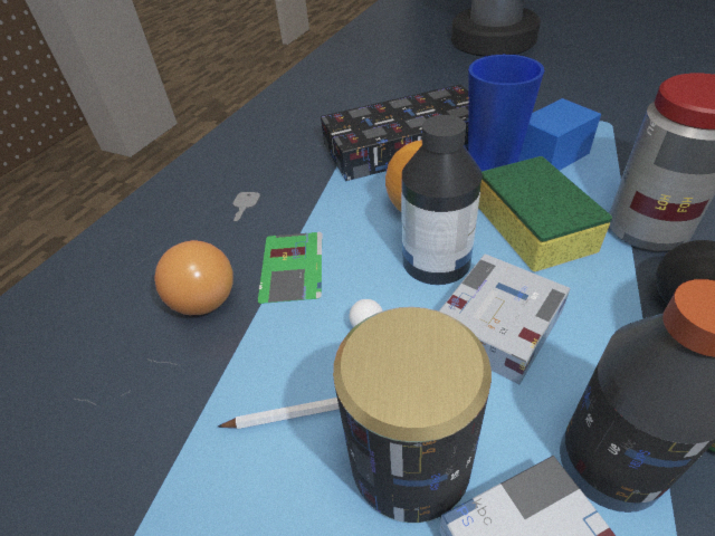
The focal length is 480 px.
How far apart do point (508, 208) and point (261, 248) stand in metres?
0.23

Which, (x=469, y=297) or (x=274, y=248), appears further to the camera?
(x=274, y=248)

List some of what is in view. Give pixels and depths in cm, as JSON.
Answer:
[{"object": "key", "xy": [245, 202], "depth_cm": 50.7}, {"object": "box", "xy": [387, 128], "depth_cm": 52.4}, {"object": "bottle", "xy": [647, 405], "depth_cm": 20.9}, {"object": "sponge", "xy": [542, 213], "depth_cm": 39.9}]

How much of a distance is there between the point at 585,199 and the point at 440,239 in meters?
0.14

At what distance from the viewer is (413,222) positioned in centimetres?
37.1

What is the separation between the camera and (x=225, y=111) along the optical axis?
2329 mm

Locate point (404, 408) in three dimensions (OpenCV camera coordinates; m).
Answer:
(0.021, 0.061, 0.209)

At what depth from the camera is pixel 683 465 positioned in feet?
0.75

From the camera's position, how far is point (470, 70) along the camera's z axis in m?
0.43

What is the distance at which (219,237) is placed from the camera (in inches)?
18.65

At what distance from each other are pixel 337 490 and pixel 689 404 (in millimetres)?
193

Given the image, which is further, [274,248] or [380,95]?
[380,95]

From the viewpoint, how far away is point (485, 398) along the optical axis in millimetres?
213

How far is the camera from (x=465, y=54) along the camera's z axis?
29.23 inches

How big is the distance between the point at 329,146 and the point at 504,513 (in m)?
0.42

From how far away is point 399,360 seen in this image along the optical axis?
0.23 m

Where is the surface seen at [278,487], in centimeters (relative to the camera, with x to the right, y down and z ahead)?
(-4.9, 13.5, 29.7)

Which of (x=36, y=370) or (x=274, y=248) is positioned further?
(x=274, y=248)
